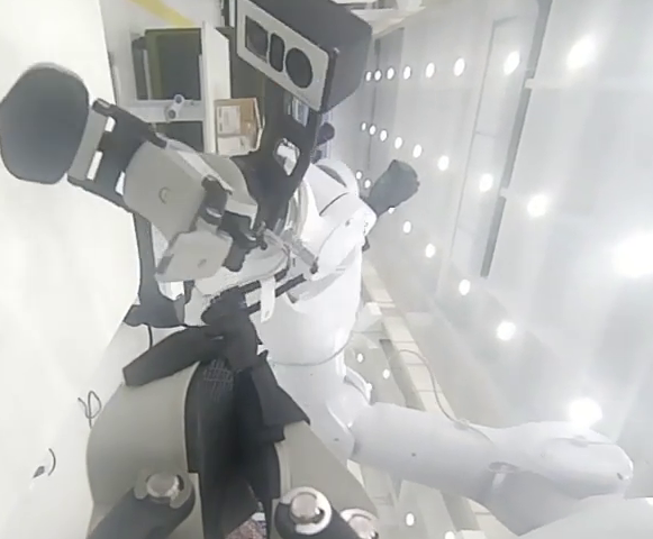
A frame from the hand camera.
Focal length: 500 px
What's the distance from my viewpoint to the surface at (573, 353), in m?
5.436 metres
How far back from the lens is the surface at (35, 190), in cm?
43.9 centimetres
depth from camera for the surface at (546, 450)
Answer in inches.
21.9 inches
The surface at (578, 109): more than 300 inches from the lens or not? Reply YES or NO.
NO
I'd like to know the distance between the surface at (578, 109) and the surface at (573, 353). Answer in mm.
2318 millimetres
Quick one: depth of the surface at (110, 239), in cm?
63.1 centimetres
